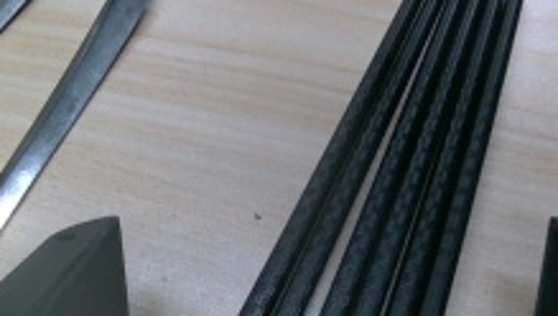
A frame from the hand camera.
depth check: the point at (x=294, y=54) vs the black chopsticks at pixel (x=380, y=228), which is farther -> Of the point at (x=294, y=54) and the black chopsticks at pixel (x=380, y=228), the one with the larger depth is the point at (x=294, y=54).
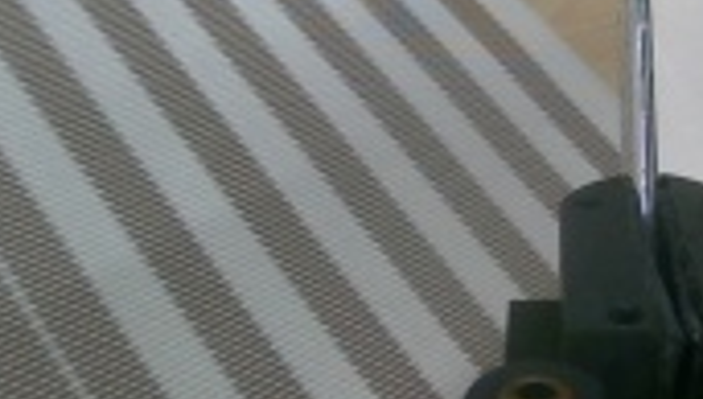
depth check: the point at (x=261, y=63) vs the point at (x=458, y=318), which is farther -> Of the point at (x=261, y=63) and the point at (x=458, y=318), the one with the larger depth is the point at (x=261, y=63).
